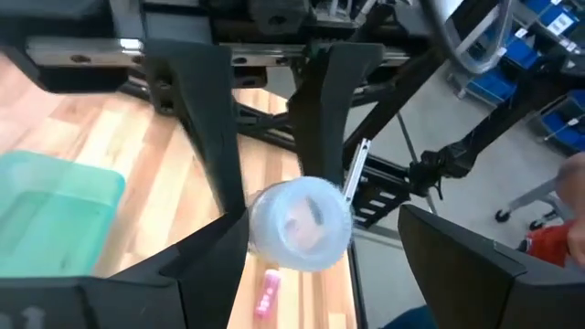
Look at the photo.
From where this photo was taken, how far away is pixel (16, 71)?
Approximately 476 mm.

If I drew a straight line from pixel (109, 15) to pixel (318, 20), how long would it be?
roughly 81 mm

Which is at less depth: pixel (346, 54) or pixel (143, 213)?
Pixel (346, 54), it seems.

